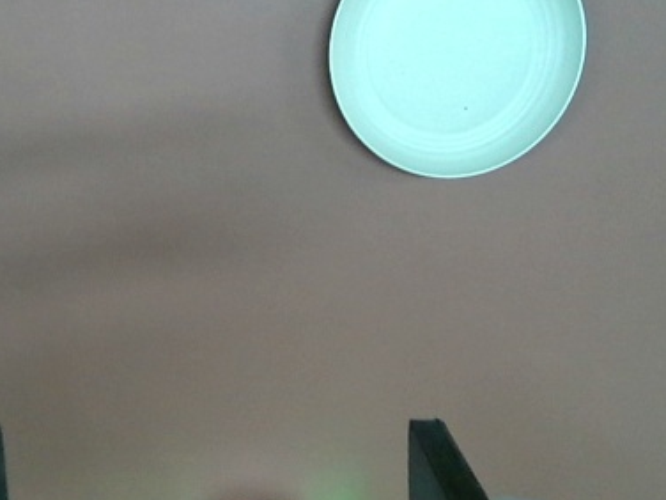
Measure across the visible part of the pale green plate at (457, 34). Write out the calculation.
Real size ≈ 22.1 cm
Edges: (330, 46), (583, 46)
Size in the image = 583 - 330 = 253 px
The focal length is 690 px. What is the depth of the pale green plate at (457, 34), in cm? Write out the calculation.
Depth = focal length × real size / size in the image = 690 × 22.1 / 253 = 60.3 cm
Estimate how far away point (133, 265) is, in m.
0.67
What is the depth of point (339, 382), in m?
0.70
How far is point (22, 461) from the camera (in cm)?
72.3
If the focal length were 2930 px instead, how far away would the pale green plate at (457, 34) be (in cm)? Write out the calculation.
Depth = focal length × real size / size in the image = 2930 × 22.1 / 253 = 255.9 cm
